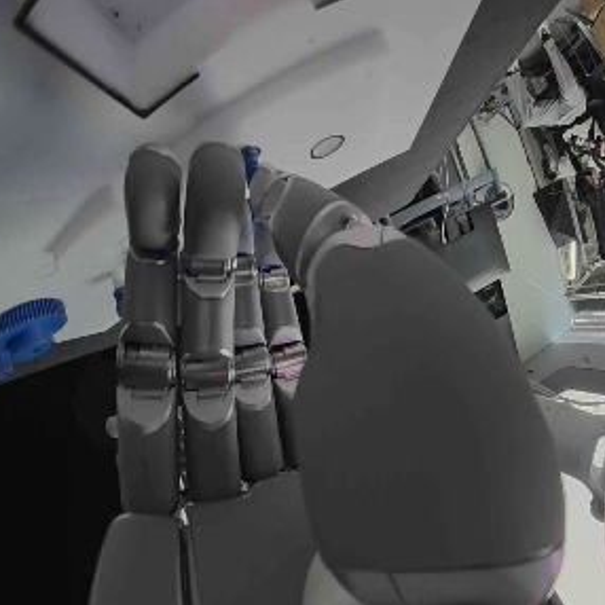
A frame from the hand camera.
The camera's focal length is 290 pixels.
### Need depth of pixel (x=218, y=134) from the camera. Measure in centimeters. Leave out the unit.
10.7

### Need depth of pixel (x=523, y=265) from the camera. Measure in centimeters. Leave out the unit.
271.4

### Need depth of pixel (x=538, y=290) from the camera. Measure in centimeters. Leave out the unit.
268.8

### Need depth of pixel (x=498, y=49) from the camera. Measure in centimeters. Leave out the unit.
12.5

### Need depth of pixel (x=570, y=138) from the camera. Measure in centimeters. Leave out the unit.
166.1

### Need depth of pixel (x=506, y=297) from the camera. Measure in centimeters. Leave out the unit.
283.4

